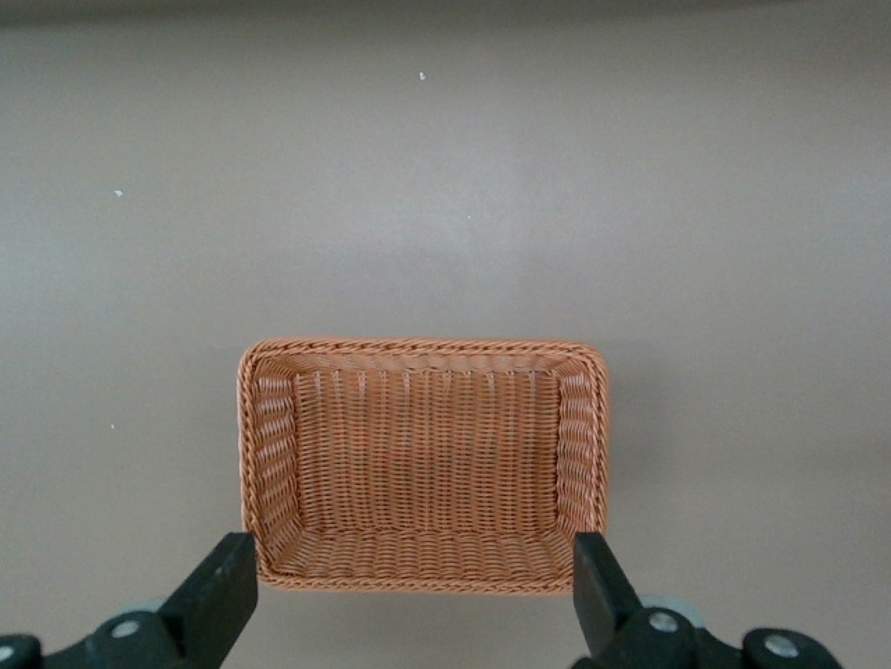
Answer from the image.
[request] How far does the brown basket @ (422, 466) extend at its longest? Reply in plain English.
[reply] around 34.1 cm
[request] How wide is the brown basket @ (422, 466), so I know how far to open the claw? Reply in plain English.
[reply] Approximately 23.7 cm.
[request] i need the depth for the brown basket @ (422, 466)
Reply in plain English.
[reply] Looks like 56.0 cm.
